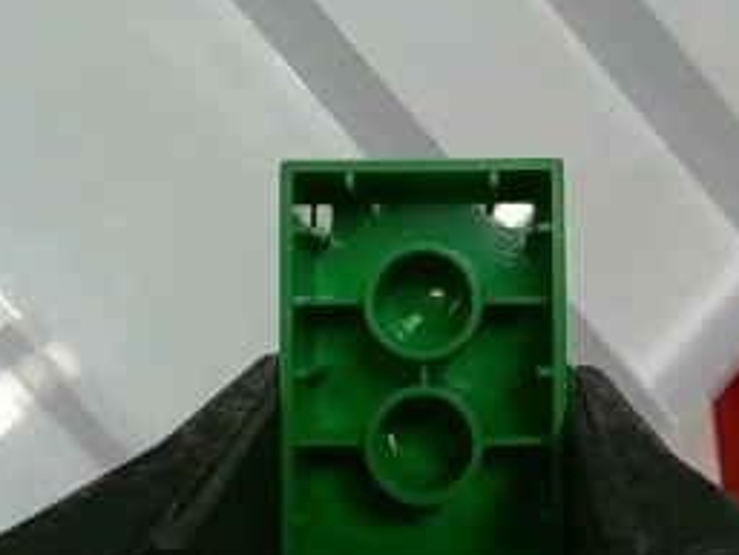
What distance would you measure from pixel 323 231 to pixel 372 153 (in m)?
0.16

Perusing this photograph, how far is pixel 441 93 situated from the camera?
0.31 meters

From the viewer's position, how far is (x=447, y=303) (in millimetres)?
136

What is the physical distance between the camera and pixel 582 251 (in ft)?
1.03

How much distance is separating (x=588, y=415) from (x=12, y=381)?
17.2cm

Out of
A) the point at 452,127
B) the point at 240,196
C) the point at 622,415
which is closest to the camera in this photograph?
the point at 622,415

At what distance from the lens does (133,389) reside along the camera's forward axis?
0.27 meters

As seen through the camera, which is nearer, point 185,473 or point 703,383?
point 185,473

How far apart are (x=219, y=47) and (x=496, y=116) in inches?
3.08

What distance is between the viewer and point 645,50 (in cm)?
31.7

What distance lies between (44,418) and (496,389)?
0.15 m

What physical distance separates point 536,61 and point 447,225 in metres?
0.20

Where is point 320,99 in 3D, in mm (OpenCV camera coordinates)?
(-12, -47, 297)

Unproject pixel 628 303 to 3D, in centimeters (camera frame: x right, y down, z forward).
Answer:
(7.3, 0.7, 31.5)

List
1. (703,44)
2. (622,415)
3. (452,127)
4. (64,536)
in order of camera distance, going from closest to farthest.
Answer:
1. (64,536)
2. (622,415)
3. (452,127)
4. (703,44)

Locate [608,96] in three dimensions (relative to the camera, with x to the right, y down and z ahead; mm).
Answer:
(71, -54, 330)

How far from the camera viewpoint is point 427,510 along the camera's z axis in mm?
136

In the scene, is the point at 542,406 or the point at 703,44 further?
the point at 703,44

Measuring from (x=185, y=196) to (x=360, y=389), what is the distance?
0.15 metres

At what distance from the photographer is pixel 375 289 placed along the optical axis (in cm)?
13.1

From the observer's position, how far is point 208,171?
0.28m

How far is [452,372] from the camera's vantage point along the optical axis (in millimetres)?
137

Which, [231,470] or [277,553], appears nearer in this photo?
[231,470]
